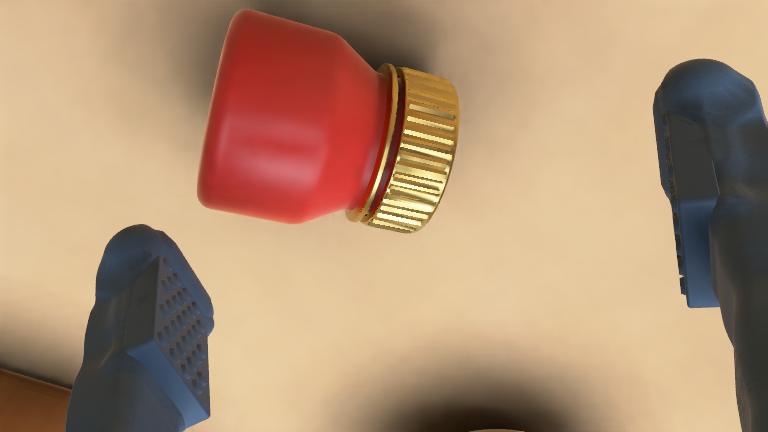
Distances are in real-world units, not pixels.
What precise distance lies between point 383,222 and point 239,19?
62 mm

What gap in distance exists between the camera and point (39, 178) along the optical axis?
0.682 feet

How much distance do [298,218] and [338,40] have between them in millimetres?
45

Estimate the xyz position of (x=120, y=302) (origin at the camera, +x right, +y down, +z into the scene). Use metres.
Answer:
(-0.050, 0.016, 0.120)

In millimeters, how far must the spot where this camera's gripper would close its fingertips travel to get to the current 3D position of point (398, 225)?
34

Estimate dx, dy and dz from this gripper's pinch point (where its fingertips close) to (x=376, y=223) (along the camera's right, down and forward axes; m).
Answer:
(-0.007, 0.005, 0.032)

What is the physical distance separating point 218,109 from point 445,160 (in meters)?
0.056

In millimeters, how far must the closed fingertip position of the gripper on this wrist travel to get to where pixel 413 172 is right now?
21

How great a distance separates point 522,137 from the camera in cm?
19.9

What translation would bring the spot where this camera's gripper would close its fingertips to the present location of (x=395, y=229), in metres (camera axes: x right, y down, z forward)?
(-0.002, 0.006, 0.037)

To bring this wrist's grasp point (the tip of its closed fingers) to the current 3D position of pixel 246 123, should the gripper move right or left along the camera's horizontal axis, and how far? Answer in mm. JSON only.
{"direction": "left", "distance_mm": 36}

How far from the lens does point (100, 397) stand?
0.328 feet

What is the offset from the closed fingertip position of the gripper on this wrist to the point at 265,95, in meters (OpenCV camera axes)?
(-0.032, -0.024, 0.005)

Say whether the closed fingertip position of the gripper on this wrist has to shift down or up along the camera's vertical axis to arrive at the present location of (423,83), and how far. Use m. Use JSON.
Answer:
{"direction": "up", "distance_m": 0.031}

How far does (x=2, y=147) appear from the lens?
202 millimetres

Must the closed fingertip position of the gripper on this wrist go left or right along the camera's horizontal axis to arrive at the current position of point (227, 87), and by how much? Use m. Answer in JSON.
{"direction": "left", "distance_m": 0.040}

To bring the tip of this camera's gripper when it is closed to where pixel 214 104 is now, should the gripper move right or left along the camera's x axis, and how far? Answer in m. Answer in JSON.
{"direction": "left", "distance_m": 0.043}

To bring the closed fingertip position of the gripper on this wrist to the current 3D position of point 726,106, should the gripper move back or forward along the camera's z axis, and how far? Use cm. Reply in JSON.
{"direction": "back", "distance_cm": 3.0}

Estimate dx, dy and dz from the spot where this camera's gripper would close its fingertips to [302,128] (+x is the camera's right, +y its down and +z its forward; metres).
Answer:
(-0.024, -0.017, 0.008)

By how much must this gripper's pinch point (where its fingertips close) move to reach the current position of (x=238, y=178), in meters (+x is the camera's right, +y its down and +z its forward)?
(-0.039, -0.006, 0.011)
